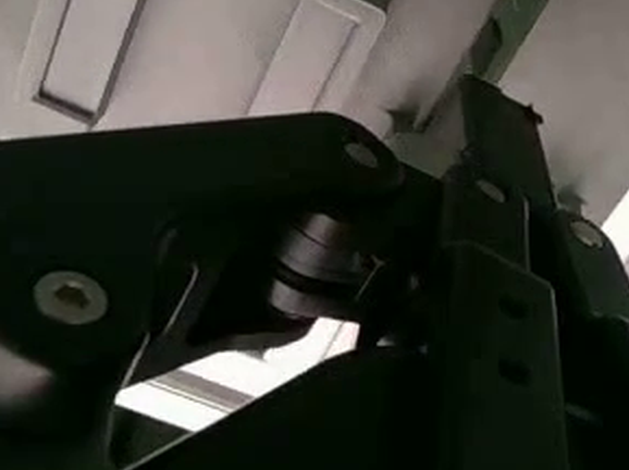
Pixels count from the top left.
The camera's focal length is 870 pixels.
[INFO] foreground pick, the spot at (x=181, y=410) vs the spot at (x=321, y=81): spot at (x=321, y=81)
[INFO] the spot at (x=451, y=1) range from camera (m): 0.181
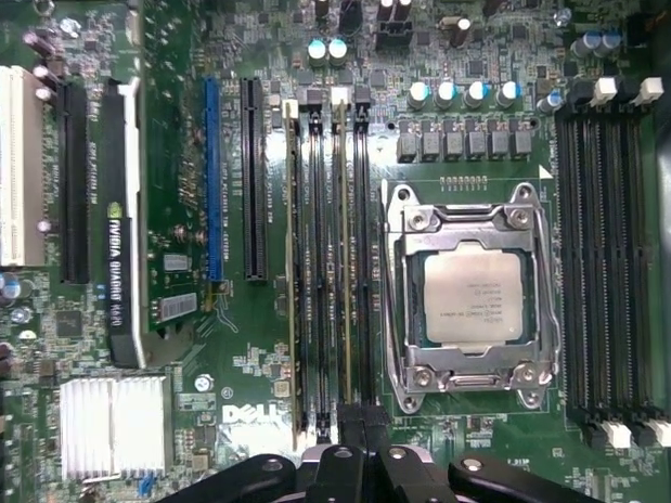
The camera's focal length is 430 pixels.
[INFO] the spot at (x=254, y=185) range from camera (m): 0.194
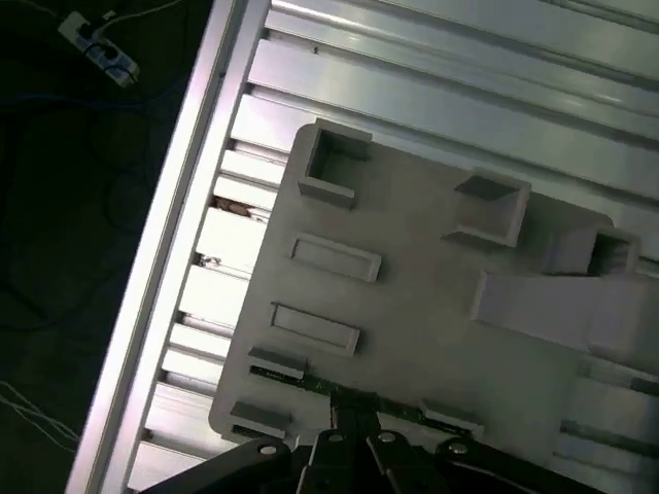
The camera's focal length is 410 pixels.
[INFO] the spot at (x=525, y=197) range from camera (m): 0.225
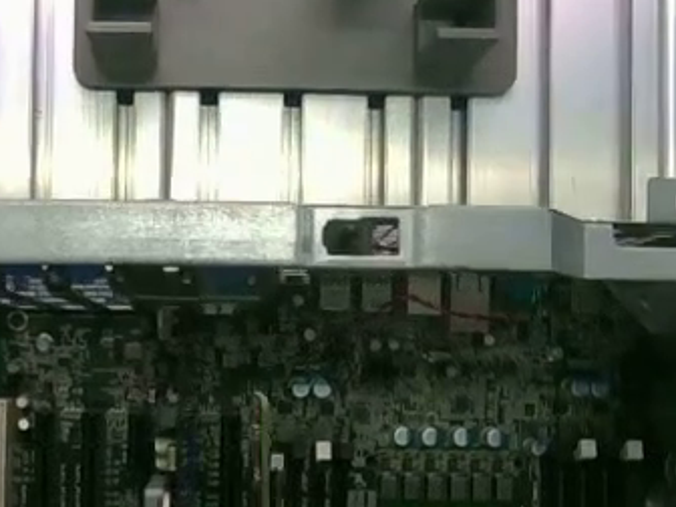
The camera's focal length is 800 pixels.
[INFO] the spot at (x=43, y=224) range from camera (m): 0.199
